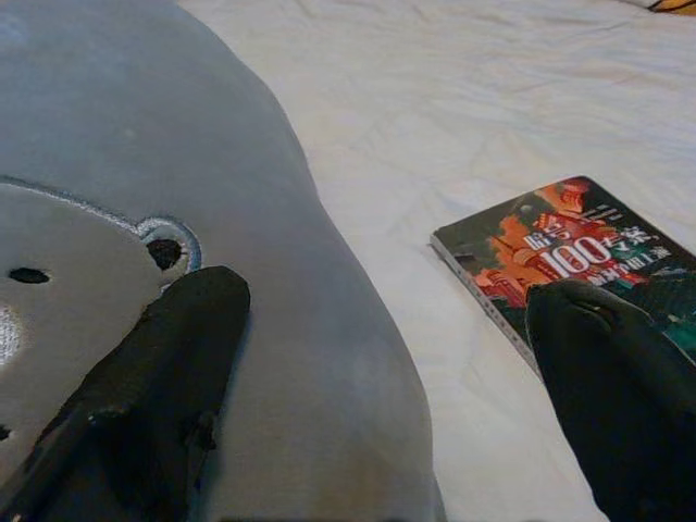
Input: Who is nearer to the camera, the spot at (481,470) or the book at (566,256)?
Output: The spot at (481,470) is nearer the lens.
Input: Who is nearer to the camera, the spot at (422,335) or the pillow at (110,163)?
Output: The pillow at (110,163) is nearer the lens.
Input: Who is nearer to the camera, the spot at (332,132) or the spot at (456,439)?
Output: The spot at (456,439) is nearer the lens.
